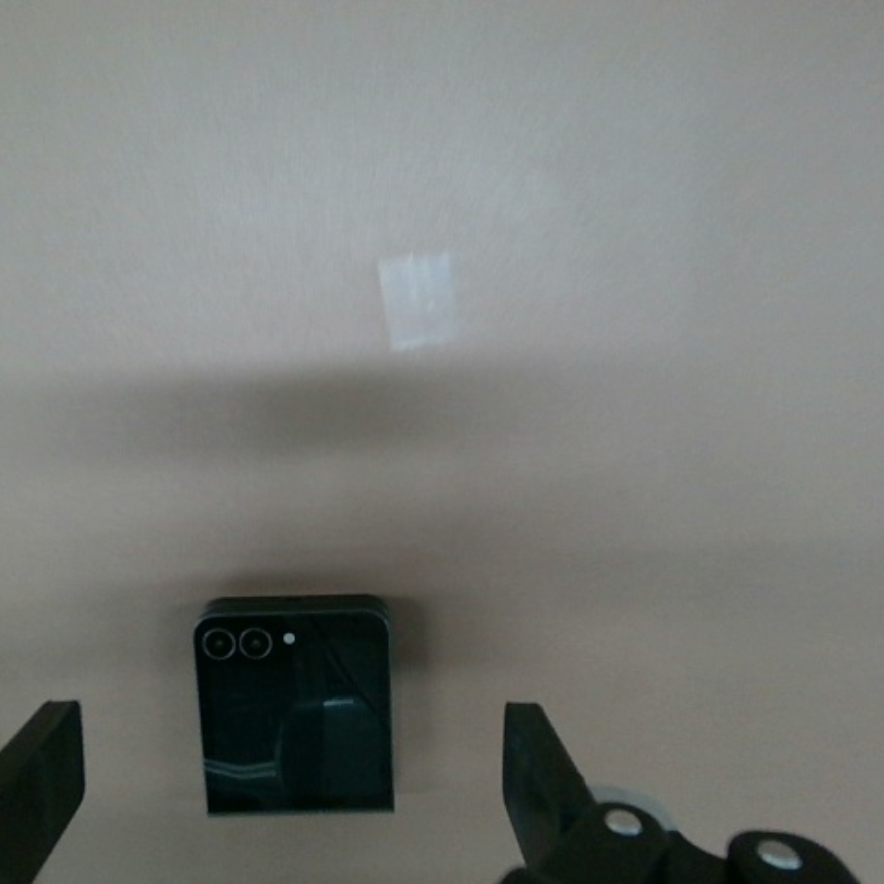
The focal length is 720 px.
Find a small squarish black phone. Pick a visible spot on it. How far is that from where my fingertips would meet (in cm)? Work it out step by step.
Where the fingertips would meet: pixel (294, 720), depth ≈ 16.4 cm
Small squarish black phone: pixel (293, 667), depth ≈ 25.5 cm
Ahead = object depth − fingertip depth = 25.5 − 16.4 = 9.1 cm
Right of the fingertips ≈ -0.6 cm
Down from the fingertips ≈ 1.6 cm
Distance = √(ahead² + right² + down²) = √(9.1² + (-0.6)² + 1.6²) = 9.3 cm
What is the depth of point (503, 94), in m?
0.233
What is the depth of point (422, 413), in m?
0.254
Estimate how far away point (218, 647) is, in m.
0.254
